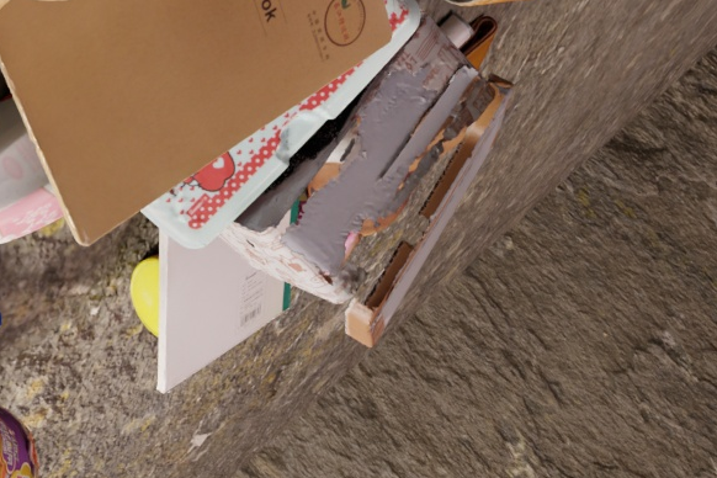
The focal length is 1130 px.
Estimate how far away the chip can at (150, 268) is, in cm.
97.6
